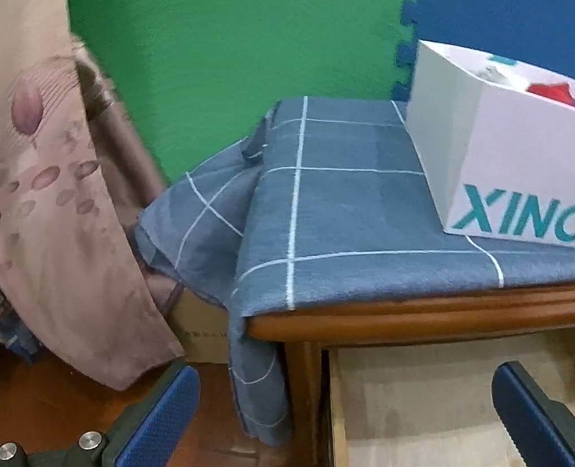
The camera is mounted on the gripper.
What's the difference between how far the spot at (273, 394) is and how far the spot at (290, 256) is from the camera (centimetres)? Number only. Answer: 8.3
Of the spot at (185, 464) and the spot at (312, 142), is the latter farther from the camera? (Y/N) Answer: N
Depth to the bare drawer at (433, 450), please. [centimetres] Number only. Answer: 29.8
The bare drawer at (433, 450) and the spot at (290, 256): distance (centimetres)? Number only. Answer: 27.7
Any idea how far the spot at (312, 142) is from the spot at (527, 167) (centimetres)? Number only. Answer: 22.0
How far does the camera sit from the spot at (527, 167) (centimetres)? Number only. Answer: 18.9
